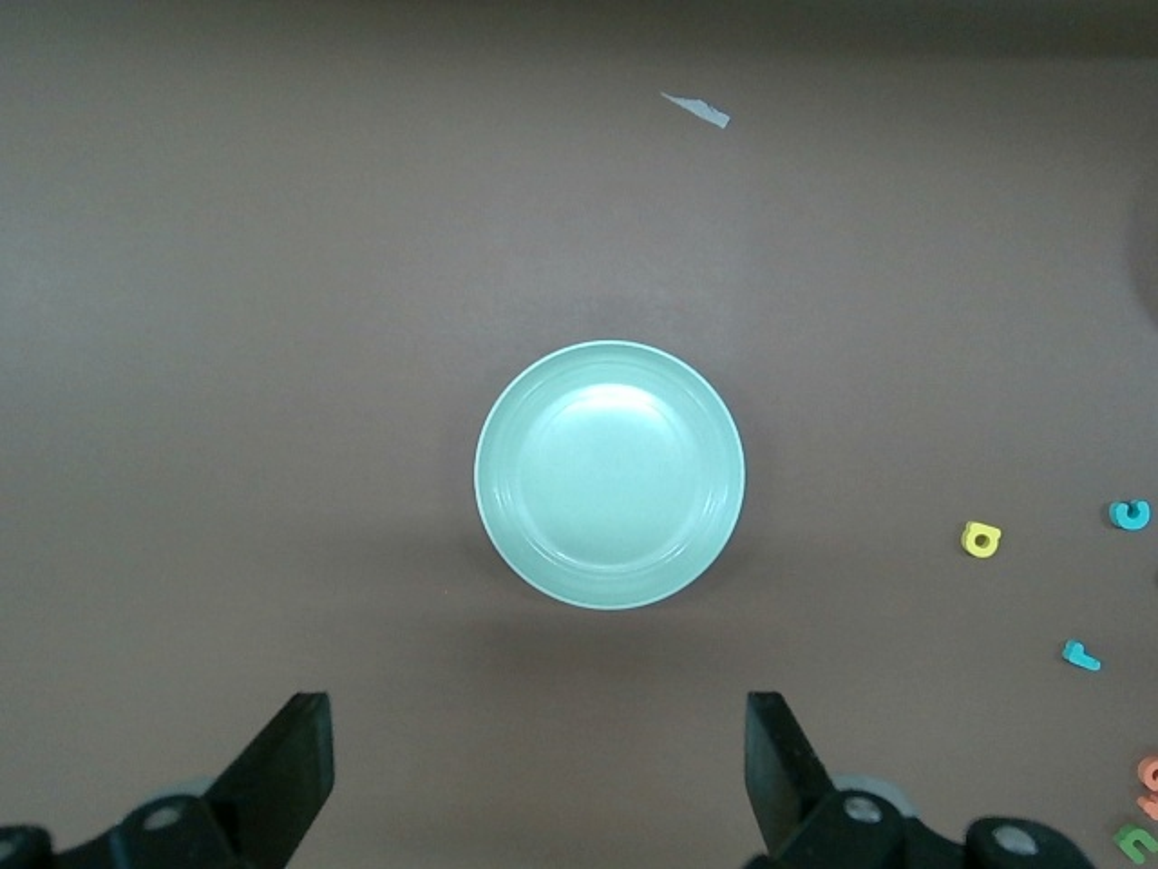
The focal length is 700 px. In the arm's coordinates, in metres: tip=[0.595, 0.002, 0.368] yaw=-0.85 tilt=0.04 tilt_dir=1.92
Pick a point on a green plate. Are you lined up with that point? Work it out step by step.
Green plate: pixel (610, 475)
Spot straight below the gripper: (589, 487)
Error right in the picture ≈ 0.016 m
Error up in the picture ≈ 0.010 m
Picture right, in the arm's axes = (cos(yaw), sin(yaw)) = (cos(-0.85), sin(-0.85)) = (0.660, -0.751)
Picture up, in the arm's axes = (-sin(yaw), cos(yaw)) = (0.751, 0.660)
Move = error right × picture right + error up × picture up = 0.016 × (0.660, -0.751) + 0.010 × (0.751, 0.660) = (0.018, -0.005) m
Goal = tip + move = (0.595, 0.002) + (0.018, -0.005) = (0.613, -0.003) m
Distance to move = √(0.018² + (-0.005)²) = 0.019 m
Lined up (within 0.02 m)? 0.019 < 0.02, so yes
